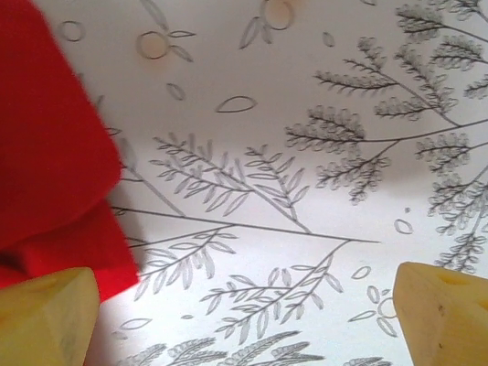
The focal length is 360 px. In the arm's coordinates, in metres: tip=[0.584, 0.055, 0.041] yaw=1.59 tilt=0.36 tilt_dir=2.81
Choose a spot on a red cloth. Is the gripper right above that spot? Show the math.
Red cloth: at (33, 160)
Spot straight below the gripper: (237, 252)
Gap right in the image ≈ -0.056 m
Gap up in the image ≈ 0.032 m
Image right, in the arm's axes = (cos(yaw), sin(yaw)) = (cos(1.59), sin(1.59)) = (-0.019, 1.000)
Image up, in the arm's axes = (-sin(yaw), cos(yaw)) = (-1.000, -0.019)
Move = gap right × image right + gap up × image up = -0.056 × (-0.019, 1.000) + 0.032 × (-1.000, -0.019) = (-0.031, -0.057) m
New position = tip + move = (0.584, 0.055) + (-0.031, -0.057) = (0.553, -0.002) m
Distance to move = √((-0.031)² + (-0.057)²) = 0.065 m
Lined up (within 0.02 m)? 0.065 ≥ 0.02, so no
